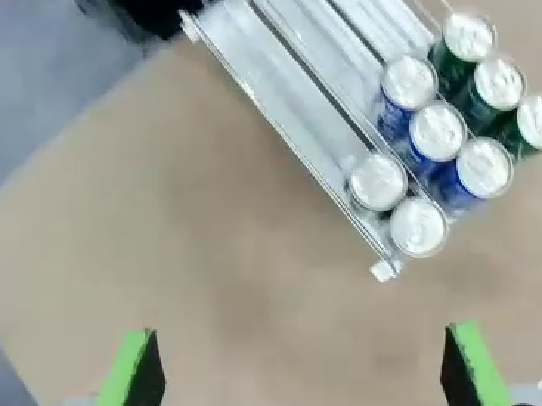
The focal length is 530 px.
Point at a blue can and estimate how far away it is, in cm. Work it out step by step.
Location: (408, 84)
Edges: (381, 82), (418, 108)
Span in the image = √((418 − 381)² + (108 − 82)²) = 45 px
Physical span ≈ 4.1 cm
Distance = focal length × physical span / span in the image = 530 × 4.1 / 45 = 48.3 cm
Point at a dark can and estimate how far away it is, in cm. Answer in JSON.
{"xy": [480, 174], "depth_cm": 45.0}
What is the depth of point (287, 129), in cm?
60.5
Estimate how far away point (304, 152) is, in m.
0.599
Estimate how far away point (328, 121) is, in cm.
60.4
